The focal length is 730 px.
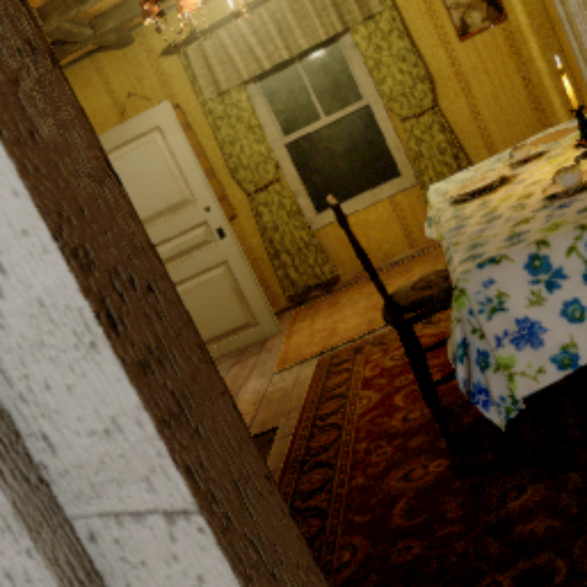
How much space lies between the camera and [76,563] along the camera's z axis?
2.61 ft

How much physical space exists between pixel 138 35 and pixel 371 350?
3.76m

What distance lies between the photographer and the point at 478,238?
2.24 metres

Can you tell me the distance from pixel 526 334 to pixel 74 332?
1415mm

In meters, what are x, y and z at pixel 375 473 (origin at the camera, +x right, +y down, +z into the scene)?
(0.35, 0.75, 3.07)

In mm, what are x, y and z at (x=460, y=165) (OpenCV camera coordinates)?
(1452, -1118, 6264)

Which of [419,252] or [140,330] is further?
[419,252]

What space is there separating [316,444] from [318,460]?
192 millimetres

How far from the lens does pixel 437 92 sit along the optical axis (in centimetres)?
625

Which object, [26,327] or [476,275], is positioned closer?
[26,327]

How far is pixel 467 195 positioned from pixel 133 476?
7.89 ft

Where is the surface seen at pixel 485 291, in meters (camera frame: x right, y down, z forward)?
(0.51, -0.01, 1.94)

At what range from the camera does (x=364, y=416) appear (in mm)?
3691

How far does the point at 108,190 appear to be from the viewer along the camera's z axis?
2.89ft

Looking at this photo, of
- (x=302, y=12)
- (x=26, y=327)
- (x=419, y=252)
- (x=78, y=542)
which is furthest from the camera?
(x=419, y=252)

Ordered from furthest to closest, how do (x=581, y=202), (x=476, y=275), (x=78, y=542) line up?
(x=581, y=202) > (x=476, y=275) > (x=78, y=542)

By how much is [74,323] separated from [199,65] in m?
5.96

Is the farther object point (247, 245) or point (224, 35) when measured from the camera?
point (247, 245)

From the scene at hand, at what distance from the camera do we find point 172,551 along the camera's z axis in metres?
0.80

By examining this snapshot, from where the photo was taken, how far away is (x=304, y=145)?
6.62 meters

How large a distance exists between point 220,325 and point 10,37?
17.8 feet

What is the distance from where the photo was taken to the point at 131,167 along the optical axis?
5.93 meters

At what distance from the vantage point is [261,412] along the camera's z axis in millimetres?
4530
